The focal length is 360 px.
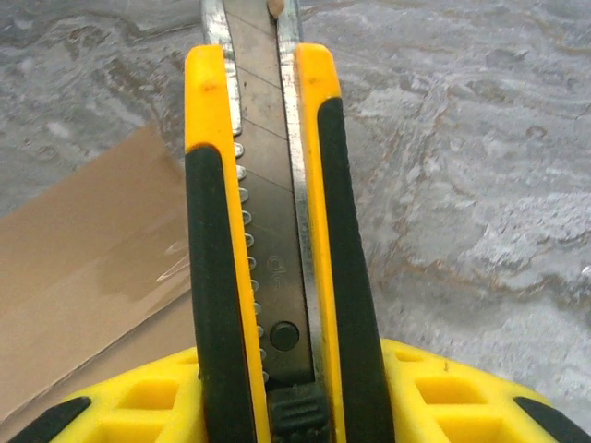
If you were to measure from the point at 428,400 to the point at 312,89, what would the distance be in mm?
64

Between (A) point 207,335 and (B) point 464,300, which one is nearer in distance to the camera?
(A) point 207,335

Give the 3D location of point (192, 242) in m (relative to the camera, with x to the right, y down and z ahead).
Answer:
(-0.019, 0.004, 0.066)

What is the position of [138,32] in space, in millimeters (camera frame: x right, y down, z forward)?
(-172, -207, 391)

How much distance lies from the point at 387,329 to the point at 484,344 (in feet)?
0.207

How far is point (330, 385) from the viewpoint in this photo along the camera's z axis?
0.221ft

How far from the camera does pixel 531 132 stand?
285 mm

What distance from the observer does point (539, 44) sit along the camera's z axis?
314mm

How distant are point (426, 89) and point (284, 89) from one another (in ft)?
0.907

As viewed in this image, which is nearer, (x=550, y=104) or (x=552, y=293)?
(x=552, y=293)

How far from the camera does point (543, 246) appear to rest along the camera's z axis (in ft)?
0.831

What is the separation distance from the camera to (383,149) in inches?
11.74

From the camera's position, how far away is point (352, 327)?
2.61 inches

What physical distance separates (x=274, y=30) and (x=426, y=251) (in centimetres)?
21.9

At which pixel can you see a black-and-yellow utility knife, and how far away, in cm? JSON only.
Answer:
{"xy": [268, 231], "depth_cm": 7.8}

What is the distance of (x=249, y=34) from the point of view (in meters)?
0.078

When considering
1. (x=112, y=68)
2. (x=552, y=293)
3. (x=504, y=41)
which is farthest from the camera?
(x=112, y=68)

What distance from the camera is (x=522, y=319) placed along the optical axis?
0.239m
